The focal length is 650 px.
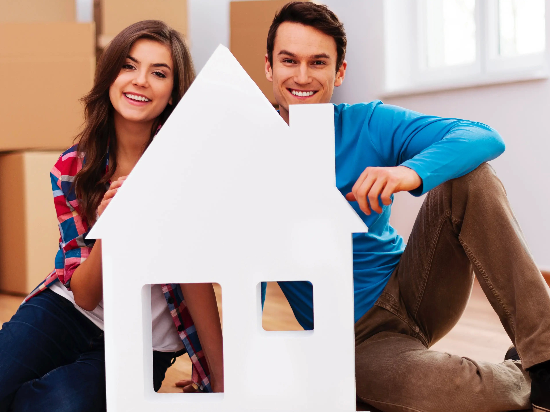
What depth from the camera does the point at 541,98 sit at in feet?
8.34

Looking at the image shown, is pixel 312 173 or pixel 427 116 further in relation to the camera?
pixel 427 116

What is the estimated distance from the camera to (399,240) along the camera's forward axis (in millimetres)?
1364

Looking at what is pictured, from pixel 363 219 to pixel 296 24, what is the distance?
1.36 ft

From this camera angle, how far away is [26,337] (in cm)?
114

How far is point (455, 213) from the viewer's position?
1.08 meters

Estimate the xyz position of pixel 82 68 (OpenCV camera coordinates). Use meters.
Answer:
(-0.79, -0.57, 2.70)

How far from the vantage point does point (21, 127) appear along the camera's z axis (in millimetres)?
2710

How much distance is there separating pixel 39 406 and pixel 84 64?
6.27 ft

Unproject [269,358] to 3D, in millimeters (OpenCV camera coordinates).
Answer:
(-6, 189, 804)

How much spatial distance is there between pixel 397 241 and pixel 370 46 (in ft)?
7.03

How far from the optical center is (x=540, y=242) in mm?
2610

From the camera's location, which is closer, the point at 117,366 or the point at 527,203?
the point at 117,366

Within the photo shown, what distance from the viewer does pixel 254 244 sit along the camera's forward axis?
800 millimetres

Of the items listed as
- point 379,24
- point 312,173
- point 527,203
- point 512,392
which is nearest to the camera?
point 312,173

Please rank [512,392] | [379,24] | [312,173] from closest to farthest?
[312,173] → [512,392] → [379,24]

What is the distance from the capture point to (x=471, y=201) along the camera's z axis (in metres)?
1.05

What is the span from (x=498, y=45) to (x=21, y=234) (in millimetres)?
2181

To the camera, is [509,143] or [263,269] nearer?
[263,269]

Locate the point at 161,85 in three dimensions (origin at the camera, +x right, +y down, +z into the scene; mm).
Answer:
(-202, -215, 1169)

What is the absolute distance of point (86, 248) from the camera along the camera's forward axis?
1142 millimetres

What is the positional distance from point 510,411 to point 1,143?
2.31 m

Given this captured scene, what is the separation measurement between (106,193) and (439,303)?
636mm
